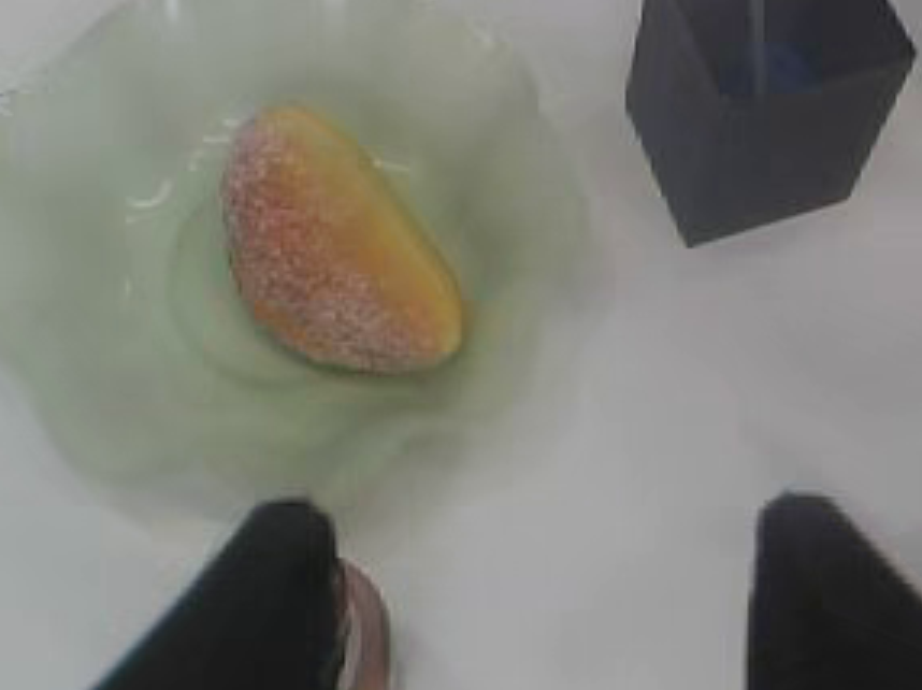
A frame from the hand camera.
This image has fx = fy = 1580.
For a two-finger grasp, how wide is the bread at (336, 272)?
About 6.8 centimetres, judging by the image.
